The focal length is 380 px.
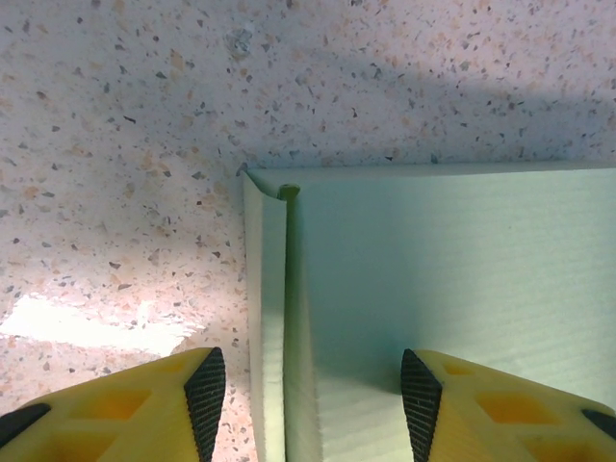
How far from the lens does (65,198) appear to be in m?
0.105

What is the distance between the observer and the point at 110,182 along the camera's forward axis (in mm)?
108

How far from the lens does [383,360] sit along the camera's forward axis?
0.313 feet

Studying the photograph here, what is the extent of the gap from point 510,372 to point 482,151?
0.085 metres

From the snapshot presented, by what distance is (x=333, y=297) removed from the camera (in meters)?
0.090

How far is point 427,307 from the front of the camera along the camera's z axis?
99mm

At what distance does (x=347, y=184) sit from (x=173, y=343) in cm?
8.4

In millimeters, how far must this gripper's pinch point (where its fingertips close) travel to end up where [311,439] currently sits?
19

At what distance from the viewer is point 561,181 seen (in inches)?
4.44

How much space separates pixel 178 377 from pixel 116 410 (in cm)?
1.2

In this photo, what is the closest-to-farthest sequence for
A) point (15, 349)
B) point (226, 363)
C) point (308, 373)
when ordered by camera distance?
point (308, 373), point (15, 349), point (226, 363)

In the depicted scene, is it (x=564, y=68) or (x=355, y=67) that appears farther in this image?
(x=564, y=68)

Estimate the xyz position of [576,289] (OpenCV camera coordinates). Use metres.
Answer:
(0.085, 0.019, 0.117)

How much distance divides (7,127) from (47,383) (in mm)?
78

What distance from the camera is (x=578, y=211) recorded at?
11.5 centimetres

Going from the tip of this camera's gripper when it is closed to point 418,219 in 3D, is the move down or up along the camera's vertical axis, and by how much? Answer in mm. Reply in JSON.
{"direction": "up", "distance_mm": 37}

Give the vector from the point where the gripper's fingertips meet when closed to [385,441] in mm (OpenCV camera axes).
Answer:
(19, 21, 4)

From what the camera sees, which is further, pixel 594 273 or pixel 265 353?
pixel 594 273

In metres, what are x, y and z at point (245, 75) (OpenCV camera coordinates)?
(-0.019, -0.047, 0.112)

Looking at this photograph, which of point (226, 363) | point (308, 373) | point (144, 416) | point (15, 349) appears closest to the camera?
point (144, 416)

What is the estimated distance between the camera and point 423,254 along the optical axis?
9.7 cm

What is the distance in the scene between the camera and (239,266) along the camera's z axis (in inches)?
5.06

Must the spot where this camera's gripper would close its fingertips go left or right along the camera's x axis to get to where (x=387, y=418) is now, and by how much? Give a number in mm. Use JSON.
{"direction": "right", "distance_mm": 19}

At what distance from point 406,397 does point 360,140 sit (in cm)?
8.3

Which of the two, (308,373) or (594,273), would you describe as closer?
(308,373)

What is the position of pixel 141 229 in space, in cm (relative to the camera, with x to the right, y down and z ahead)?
(-5.1, 0.0, 11.4)

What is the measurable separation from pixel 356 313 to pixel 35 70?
102mm
